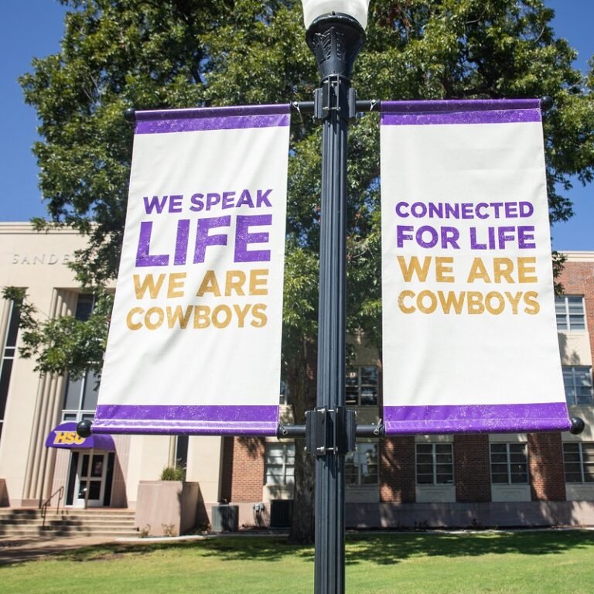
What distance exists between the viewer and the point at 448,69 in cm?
1662

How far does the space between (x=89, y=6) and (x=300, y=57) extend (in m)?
7.15

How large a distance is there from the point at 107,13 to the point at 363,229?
920 cm

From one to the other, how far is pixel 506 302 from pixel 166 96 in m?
14.9

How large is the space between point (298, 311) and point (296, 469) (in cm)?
677

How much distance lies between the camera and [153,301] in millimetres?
4180

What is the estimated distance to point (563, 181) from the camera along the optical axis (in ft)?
58.9

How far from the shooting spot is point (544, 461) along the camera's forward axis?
89.1 feet

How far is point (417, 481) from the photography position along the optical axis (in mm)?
26844

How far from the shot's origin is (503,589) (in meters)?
11.3

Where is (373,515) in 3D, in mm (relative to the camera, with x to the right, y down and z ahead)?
(3005, 8617, 26203)

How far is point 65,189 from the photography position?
16.8 metres

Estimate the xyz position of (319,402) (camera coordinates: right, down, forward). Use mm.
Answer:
(122, 563, 3543)

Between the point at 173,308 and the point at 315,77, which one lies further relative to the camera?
the point at 315,77

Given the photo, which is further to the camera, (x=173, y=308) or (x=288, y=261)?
(x=288, y=261)

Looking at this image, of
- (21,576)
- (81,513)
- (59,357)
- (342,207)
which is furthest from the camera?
(81,513)

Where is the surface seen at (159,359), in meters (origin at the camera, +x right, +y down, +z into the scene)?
(-0.84, 0.38, 4.08)

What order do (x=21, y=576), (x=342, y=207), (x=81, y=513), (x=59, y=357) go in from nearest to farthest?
(x=342, y=207) → (x=21, y=576) → (x=59, y=357) → (x=81, y=513)

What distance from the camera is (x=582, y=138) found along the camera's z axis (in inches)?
644

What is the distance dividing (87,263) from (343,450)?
60.4 ft

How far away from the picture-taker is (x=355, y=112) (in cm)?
415

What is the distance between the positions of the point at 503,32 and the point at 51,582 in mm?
16221

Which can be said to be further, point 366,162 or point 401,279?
point 366,162
